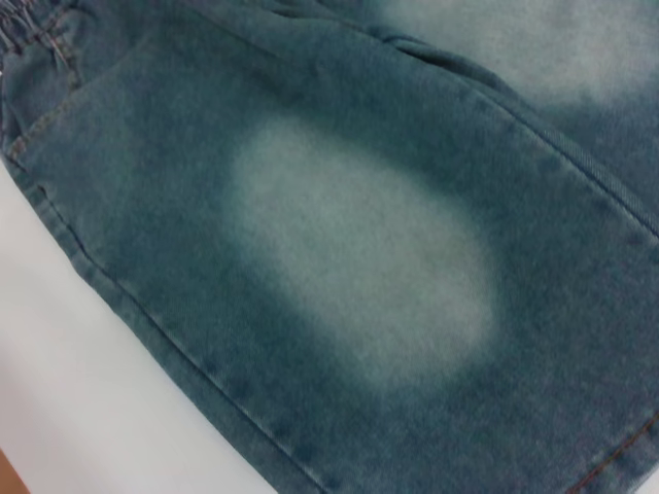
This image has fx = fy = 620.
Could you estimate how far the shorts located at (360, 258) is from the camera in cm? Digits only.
32.3
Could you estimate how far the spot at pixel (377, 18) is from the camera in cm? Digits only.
36.8
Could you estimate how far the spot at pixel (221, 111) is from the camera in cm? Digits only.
38.1
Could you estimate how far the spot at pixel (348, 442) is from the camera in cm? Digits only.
28.9
